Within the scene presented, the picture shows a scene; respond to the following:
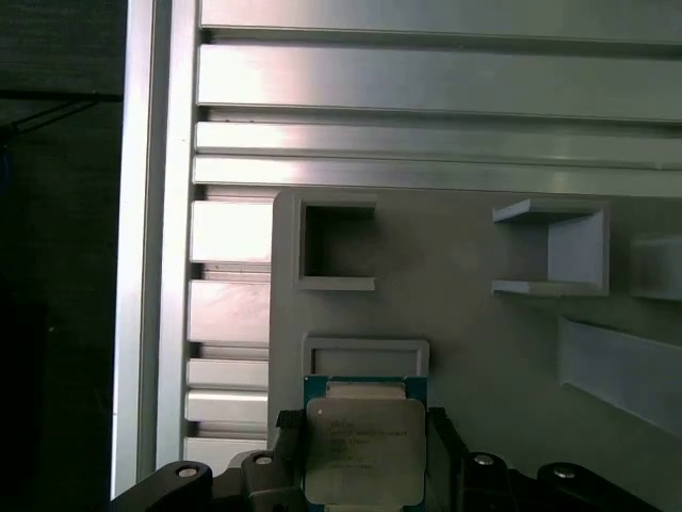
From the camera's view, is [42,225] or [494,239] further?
[42,225]

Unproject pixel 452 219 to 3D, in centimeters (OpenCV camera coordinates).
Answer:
(5.5, -2.0, 20.7)

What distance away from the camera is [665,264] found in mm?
187

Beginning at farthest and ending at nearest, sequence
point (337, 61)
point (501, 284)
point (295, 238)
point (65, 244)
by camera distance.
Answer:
point (65, 244) > point (337, 61) > point (501, 284) > point (295, 238)

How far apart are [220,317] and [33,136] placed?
3.871 ft

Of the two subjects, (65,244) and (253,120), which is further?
(65,244)

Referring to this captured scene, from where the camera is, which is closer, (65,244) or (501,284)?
(501,284)

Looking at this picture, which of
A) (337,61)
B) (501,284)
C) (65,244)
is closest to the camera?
(501,284)

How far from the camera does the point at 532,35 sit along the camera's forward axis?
21.4 cm

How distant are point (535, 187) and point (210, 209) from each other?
0.542 feet

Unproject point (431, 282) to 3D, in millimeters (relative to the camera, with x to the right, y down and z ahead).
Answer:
(45, 11, 206)

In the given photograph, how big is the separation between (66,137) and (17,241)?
295 mm

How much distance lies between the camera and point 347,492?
14.8 cm

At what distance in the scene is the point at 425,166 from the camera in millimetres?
214

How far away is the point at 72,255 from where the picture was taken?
1.068 metres

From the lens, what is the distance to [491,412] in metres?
0.205

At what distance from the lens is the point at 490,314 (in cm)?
20.6

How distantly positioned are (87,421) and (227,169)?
111.3 centimetres

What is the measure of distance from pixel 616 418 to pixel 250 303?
0.190m

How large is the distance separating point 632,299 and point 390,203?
12.8 cm

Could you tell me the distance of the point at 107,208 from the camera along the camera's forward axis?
3.516 feet

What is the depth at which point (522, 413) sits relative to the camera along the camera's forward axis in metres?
0.205

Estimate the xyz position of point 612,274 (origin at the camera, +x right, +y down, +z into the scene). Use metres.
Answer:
(0.135, 0.007, 0.206)
